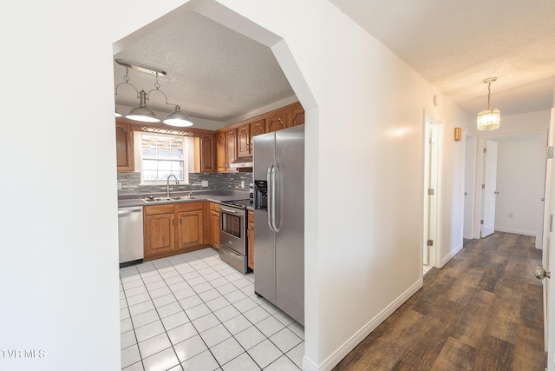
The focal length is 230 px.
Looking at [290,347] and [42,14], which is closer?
[42,14]

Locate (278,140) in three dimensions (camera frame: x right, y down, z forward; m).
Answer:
(0.01, -0.42, 2.11)

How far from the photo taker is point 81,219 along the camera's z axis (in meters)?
0.72

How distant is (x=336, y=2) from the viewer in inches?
58.5

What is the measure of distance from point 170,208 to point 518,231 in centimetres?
718

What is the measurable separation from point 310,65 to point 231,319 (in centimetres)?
223

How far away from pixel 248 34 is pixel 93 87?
855 millimetres

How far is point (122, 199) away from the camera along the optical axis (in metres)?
3.74

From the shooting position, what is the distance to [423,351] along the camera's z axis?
5.68ft

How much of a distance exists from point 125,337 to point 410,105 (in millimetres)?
3434

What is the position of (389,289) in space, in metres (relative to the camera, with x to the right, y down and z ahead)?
(1.10, 1.02, 2.21)

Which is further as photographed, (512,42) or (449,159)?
(449,159)

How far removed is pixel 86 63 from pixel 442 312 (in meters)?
3.15

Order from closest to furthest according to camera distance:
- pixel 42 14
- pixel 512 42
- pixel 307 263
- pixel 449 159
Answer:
pixel 42 14 → pixel 307 263 → pixel 512 42 → pixel 449 159

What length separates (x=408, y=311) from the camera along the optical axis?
2246 millimetres

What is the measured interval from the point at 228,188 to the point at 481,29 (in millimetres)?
4200

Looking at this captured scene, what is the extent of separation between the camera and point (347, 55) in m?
1.65

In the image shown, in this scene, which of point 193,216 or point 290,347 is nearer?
point 290,347

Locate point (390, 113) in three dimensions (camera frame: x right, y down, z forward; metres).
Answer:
(1.05, -0.67, 2.11)

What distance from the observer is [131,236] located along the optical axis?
3342mm

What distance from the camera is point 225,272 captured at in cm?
316

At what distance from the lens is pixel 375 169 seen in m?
1.95

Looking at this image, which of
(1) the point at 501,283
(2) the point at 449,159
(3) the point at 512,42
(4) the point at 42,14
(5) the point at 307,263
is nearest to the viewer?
(4) the point at 42,14
